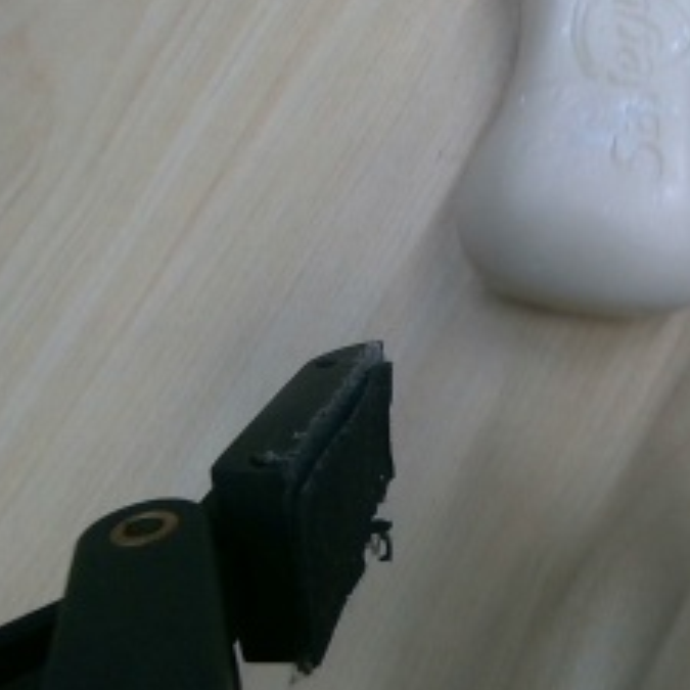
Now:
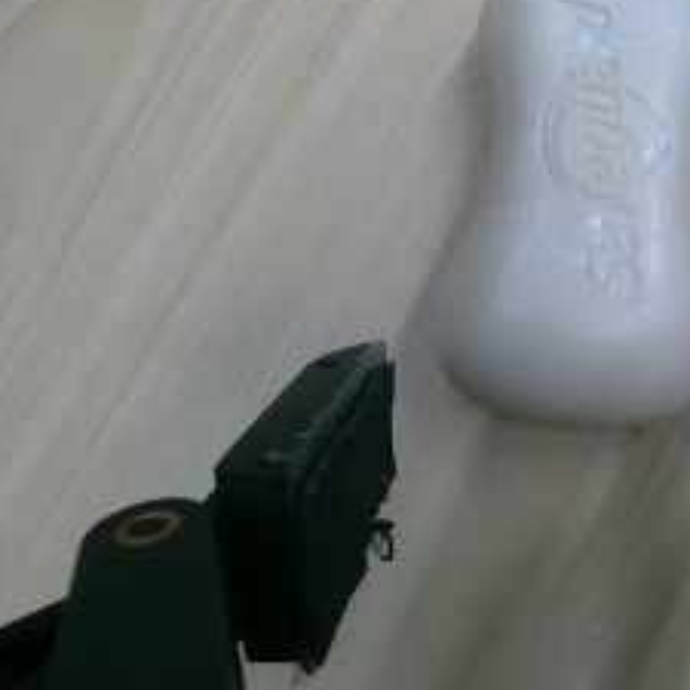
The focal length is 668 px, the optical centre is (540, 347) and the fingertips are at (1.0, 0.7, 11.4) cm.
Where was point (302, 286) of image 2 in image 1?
[330, 188]
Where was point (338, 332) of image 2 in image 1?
[365, 228]
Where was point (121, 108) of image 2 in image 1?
[161, 15]
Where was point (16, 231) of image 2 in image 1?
[57, 128]
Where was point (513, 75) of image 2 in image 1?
out of view
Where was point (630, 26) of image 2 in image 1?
out of view
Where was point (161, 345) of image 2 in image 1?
[192, 238]
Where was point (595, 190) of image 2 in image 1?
[621, 77]
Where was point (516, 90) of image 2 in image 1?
out of view
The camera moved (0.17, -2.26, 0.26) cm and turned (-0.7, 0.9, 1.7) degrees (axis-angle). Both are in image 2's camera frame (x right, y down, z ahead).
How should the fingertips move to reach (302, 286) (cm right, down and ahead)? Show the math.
Match in image 1: (330, 188)
Lens distortion: small
Without the rotation = (330, 188) rotated by (0.7, -0.9, -1.7) degrees = (313, 185)
Shift in y = 185 - 286 = -101 px
Pixels from centre = 185 - 347 = -162 px
Depth = (focal length · move down - pixels from centre · move ahead) / shift = (668 · (-2.26) - (-162) · 0.26) / (-101) = (-1509.68 - (-42.12)) / (-101) = -1467.56 / (-101) = 14.5 cm
Right of the camera = (x - centre x) · depth / focal length = (302 - 540) · 14.5 / 668 = -5.2 cm
Down from the camera = (y - centre y) · depth / focal length = (286 - 347) · 14.5 / 668 = -1.3 cm
Offset = (right, down, depth) - fingertips = (-5.2, -1.3, 14.5) - (1.0, 0.7, 11.4) = (-6.2, -2.0, 3.1) cm
Is that point where the fingertips would close? no
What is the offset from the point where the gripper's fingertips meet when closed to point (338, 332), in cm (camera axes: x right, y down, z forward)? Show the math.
Match in image 1: (365, 228)
Lens distortion: small
Without the rotation = (365, 228) rotated by (0.7, -0.9, -1.7) degrees = (350, 224)
Shift in y = 224 - 332 = -108 px
Pixels from centre = 224 - 347 = -123 px
Depth = (focal length · move down - pixels from centre · move ahead) / shift = (668 · (-2.26) - (-123) · 0.26) / (-108) = (-1509.68 - (-31.98)) / (-108) = -1477.7 / (-108) = 13.7 cm
Right of the camera = (x - centre x) · depth / focal length = (338 - 540) · 13.7 / 668 = -4.1 cm
Down from the camera = (y - centre y) · depth / focal length = (332 - 347) · 13.7 / 668 = -0.3 cm
Offset = (right, down, depth) - fingertips = (-4.1, -0.3, 13.7) - (1.0, 0.7, 11.4) = (-5.1, -1.0, 2.3) cm
Is that point where the fingertips would close? no
